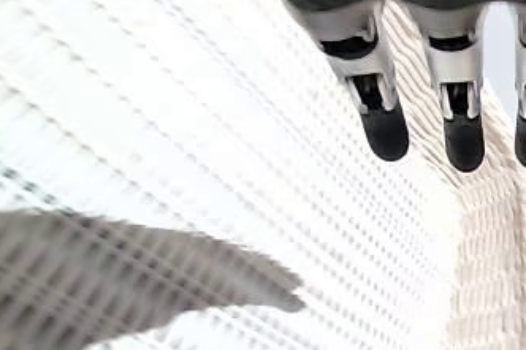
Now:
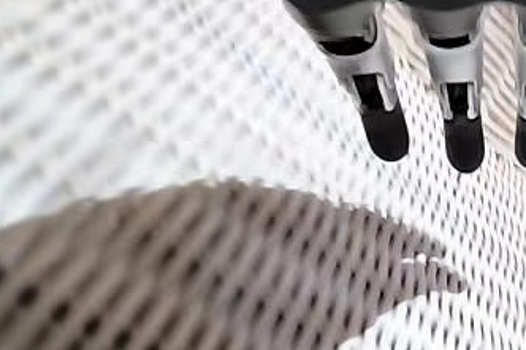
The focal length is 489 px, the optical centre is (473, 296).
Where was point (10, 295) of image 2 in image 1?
out of view
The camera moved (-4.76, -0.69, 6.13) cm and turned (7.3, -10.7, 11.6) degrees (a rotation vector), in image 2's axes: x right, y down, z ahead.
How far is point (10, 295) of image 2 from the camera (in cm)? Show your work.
Same point in image 1: out of view, so can't triangulate
Depth ≈ 8.8 cm
